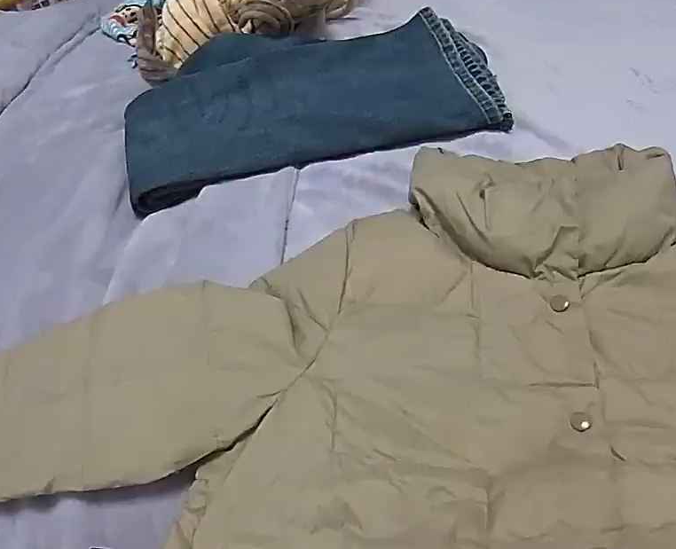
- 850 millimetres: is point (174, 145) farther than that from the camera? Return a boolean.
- false
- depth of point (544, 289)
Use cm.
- 42.0 centimetres
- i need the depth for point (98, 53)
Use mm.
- 830 millimetres
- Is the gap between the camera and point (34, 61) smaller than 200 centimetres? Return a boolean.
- true
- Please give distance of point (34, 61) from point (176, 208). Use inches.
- 31.9 inches
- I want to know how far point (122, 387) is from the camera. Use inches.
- 15.2 inches
